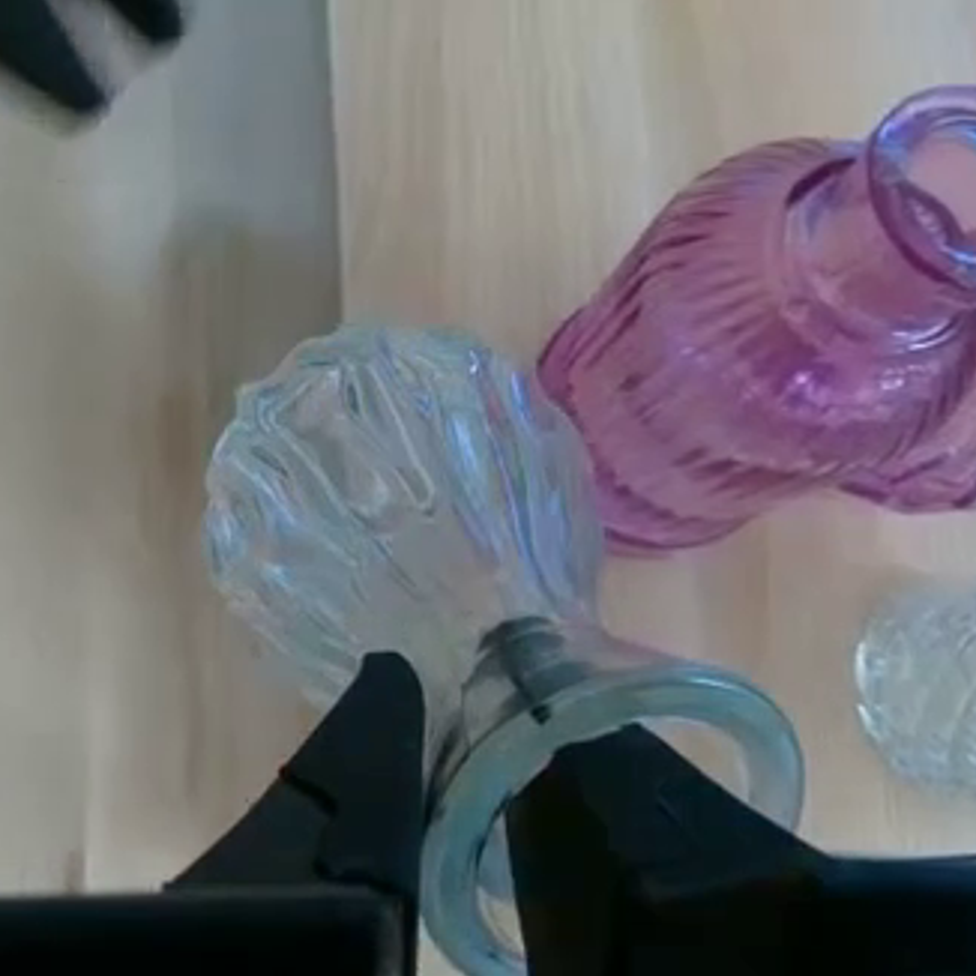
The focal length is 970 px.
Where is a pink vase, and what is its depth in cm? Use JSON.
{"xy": [758, 363], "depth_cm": 15.8}
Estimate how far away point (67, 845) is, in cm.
26.4
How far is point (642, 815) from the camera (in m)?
0.07
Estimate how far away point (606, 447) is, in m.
0.20
